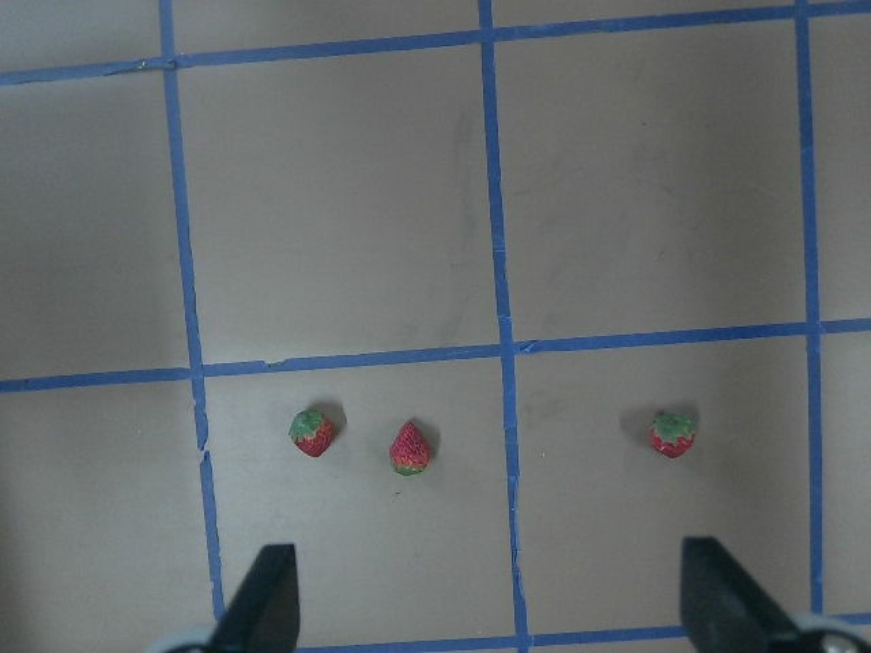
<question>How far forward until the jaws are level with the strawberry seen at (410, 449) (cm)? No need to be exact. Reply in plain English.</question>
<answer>The axial distance from the jaws to the strawberry seen at (410, 449) is 31 centimeters.</answer>
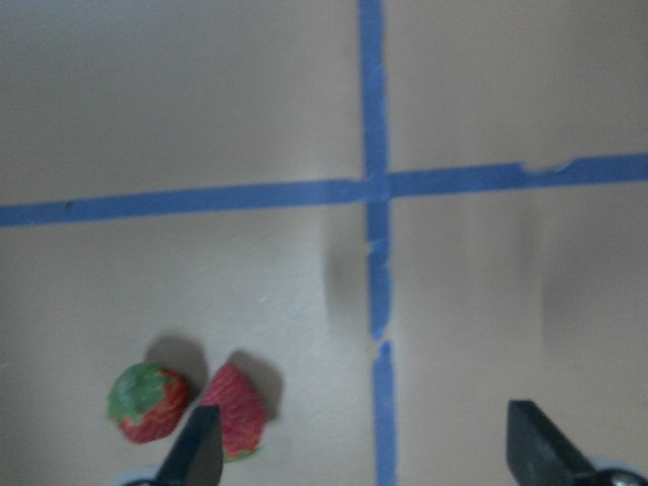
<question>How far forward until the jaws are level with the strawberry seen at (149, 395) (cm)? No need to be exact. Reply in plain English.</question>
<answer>The axial distance from the jaws to the strawberry seen at (149, 395) is 3 centimeters.</answer>
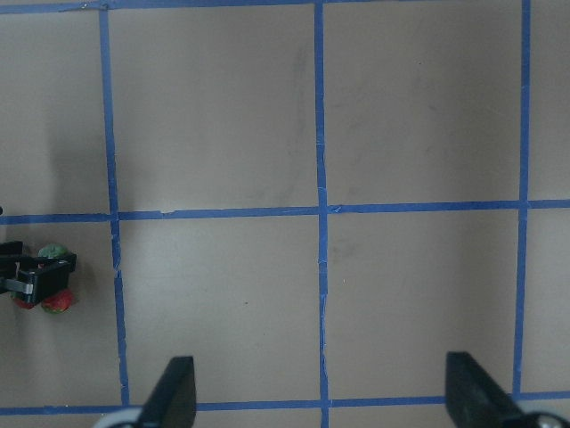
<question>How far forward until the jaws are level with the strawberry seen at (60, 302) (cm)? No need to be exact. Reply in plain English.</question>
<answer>The axial distance from the jaws to the strawberry seen at (60, 302) is 30 centimeters.</answer>
